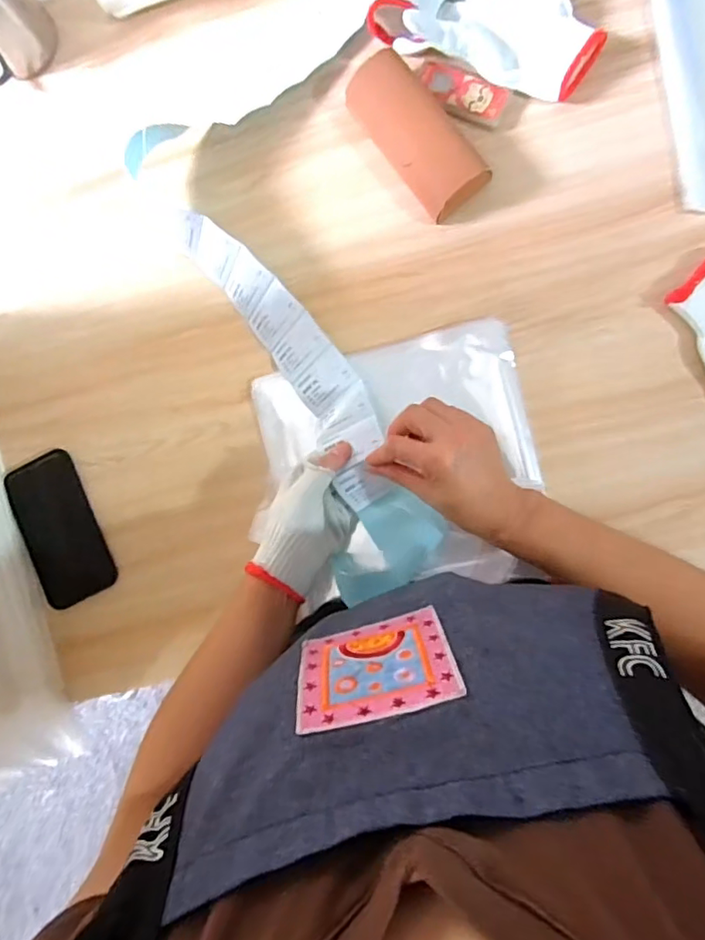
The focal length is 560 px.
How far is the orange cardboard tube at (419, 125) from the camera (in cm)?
52.2
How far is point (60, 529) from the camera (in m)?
0.568
